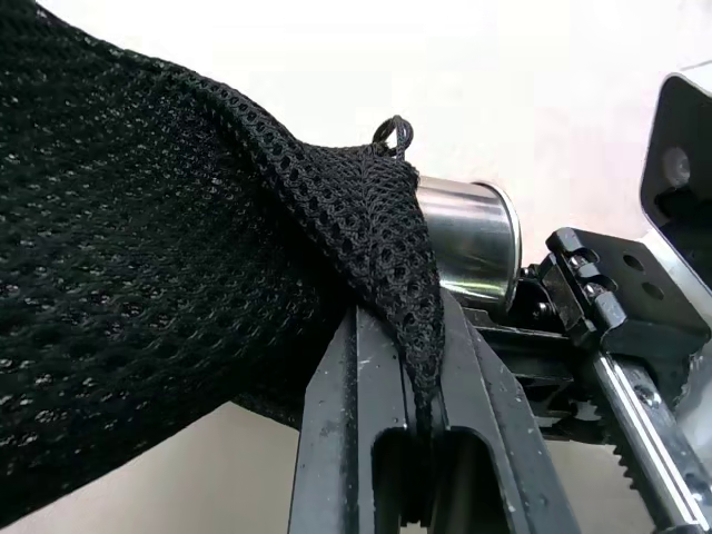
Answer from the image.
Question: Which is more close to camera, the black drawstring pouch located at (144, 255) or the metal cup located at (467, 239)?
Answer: black drawstring pouch

